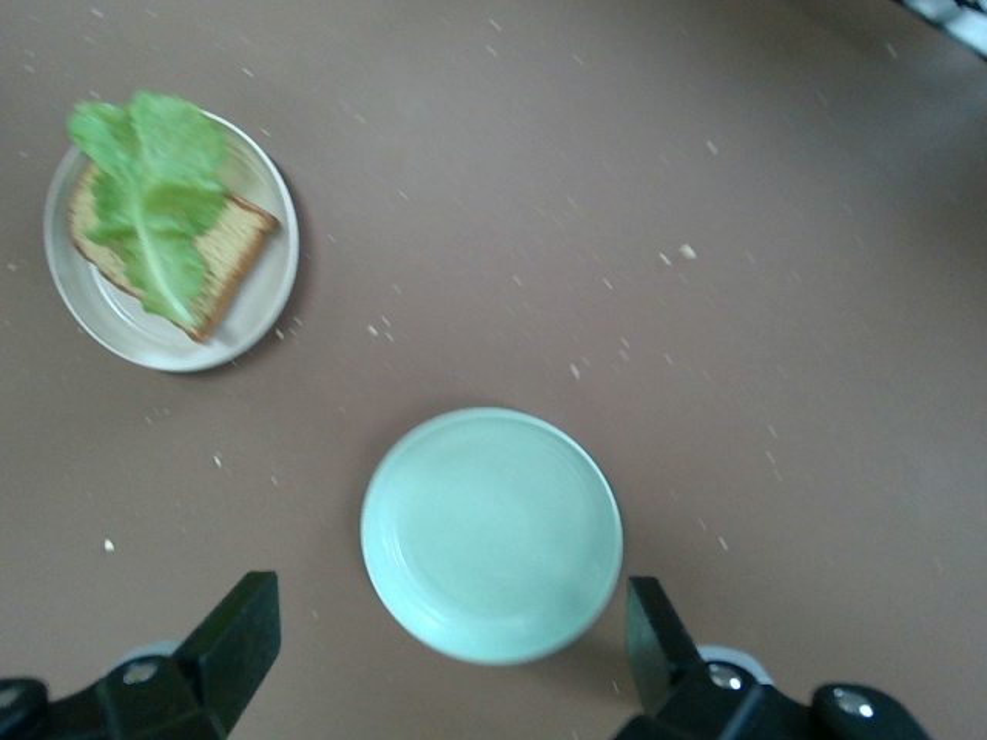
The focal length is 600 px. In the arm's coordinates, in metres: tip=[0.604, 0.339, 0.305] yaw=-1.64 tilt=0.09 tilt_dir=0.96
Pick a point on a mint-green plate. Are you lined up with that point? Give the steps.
Mint-green plate: pixel (491, 535)
Where the gripper would land: (510, 425)
Gap right in the image ~ -0.017 m
Gap up in the image ~ -0.090 m
Image right, in the arm's axes = (cos(yaw), sin(yaw)) = (cos(-1.64), sin(-1.64)) = (-0.069, -0.998)
Image up, in the arm's axes = (-sin(yaw), cos(yaw)) = (0.998, -0.069)
Move = gap right * image right + gap up * image up = -0.017 * (-0.069, -0.998) + (-0.090) * (0.998, -0.069) = (-0.089, 0.023) m
Target = tip + move = (0.604, 0.339) + (-0.089, 0.023) = (0.515, 0.362) m
Length of the move = sqrt((-0.089)**2 + 0.023**2) = 0.092 m
Lined up (within 0.02 m)? 0.092 >= 0.02, so no
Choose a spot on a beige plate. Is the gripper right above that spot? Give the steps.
Beige plate: pixel (142, 338)
Where the gripper would land: (510, 425)
Gap right in the image ~ -0.288 m
Gap up in the image ~ 0.070 m
Image right, in the arm's axes = (cos(yaw), sin(yaw)) = (cos(-1.64), sin(-1.64)) = (-0.069, -0.998)
Image up, in the arm's axes = (-sin(yaw), cos(yaw)) = (0.998, -0.069)
Move = gap right * image right + gap up * image up = -0.288 * (-0.069, -0.998) + 0.070 * (0.998, -0.069) = (0.090, 0.283) m
Target = tip + move = (0.604, 0.339) + (0.090, 0.283) = (0.694, 0.622) m
Length of the move = sqrt(0.090**2 + 0.283**2) = 0.297 m
Lined up (within 0.02 m)? 0.297 >= 0.02, so no
